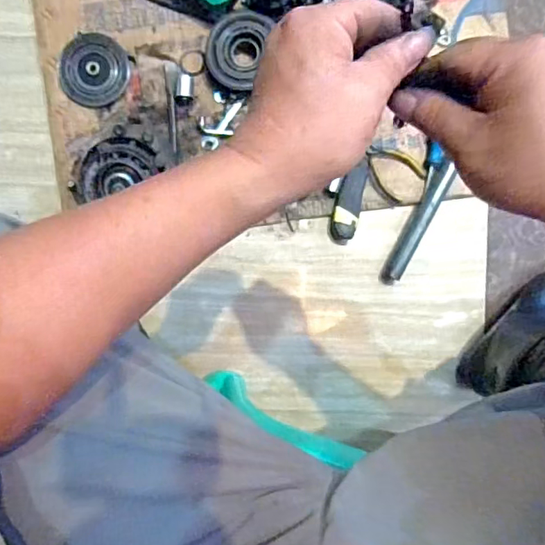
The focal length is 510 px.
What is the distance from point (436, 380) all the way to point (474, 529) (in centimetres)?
40.3

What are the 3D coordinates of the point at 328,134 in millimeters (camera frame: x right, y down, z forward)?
(25, -64, 246)

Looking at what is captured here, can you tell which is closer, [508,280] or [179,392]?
[179,392]

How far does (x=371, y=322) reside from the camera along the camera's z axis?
79.1 cm

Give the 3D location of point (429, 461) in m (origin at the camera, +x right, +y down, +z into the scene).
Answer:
(0.131, 0.161, 0.439)

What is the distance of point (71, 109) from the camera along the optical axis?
0.760m

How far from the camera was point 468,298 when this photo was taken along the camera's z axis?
0.808 metres

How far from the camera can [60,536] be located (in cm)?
32.1

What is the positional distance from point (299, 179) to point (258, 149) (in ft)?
0.080

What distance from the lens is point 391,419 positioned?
79.4cm

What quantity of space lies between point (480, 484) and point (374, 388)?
0.376 metres

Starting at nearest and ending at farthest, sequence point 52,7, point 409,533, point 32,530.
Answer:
point 32,530, point 409,533, point 52,7

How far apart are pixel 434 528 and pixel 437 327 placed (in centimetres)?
42.3

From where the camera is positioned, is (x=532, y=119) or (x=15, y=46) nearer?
(x=532, y=119)

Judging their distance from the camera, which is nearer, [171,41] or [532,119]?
[532,119]

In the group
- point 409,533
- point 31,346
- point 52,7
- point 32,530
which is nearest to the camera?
point 31,346

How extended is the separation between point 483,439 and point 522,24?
65.7cm

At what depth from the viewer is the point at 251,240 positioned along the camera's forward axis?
0.780 meters

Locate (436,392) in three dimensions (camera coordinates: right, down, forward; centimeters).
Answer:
(24.7, 18.6, 79.7)

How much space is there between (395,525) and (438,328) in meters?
0.441

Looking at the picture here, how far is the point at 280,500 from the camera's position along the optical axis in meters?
0.414

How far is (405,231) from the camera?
78.5 centimetres

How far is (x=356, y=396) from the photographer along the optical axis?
0.794 metres
